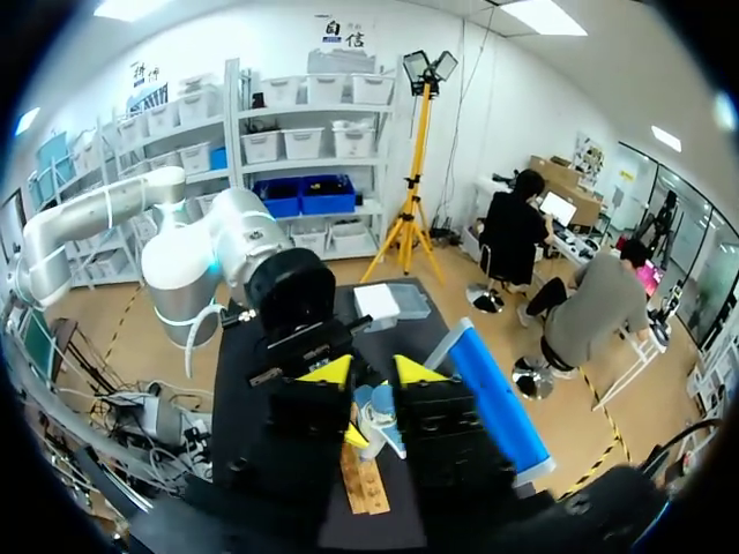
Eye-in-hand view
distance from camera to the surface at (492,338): 1.66 m
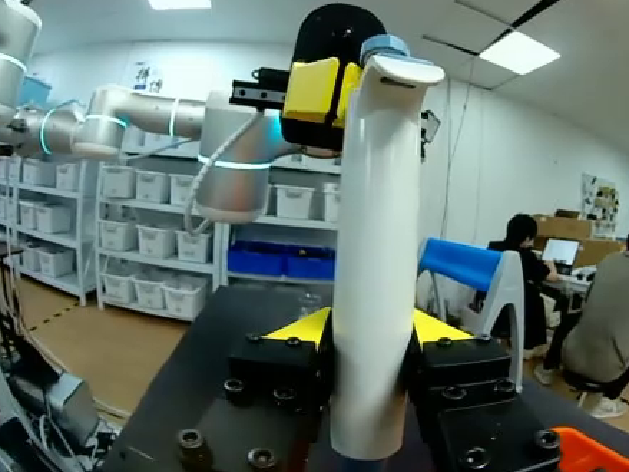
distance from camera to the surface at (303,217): 2.27 m
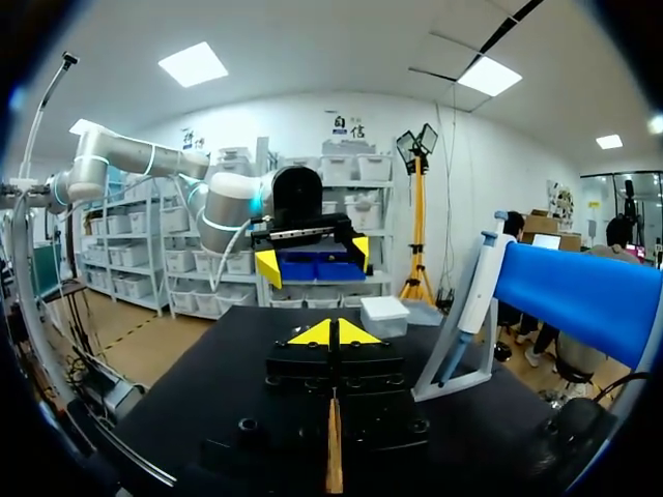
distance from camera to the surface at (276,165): 2.21 m
